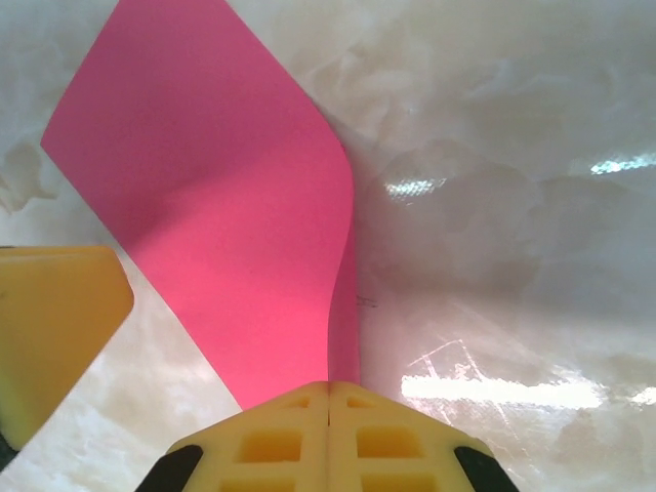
[request] hand lined up w/ the pink paper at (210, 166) to within 2.7 cm?
1. Yes 2. No
[reply] 2. No
[request] How far past the fingertips, in the pointing direction, is the pink paper?
1. 6.8 cm 2. 10.7 cm
[reply] 1. 6.8 cm
